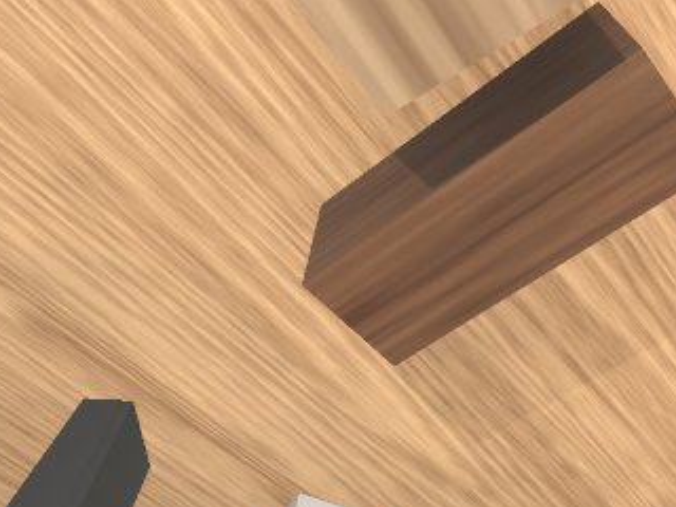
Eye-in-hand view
lens-to-block seen at (503, 189) distance - 6.0 inches
the spot at (104, 110) camera range - 7.7 inches
depth of the spot at (556, 39) - 6.4 inches
deeper object, the spot at (601, 134) vs the spot at (28, 404) - the spot at (28, 404)
the spot at (381, 501) z-depth - 11.4 inches
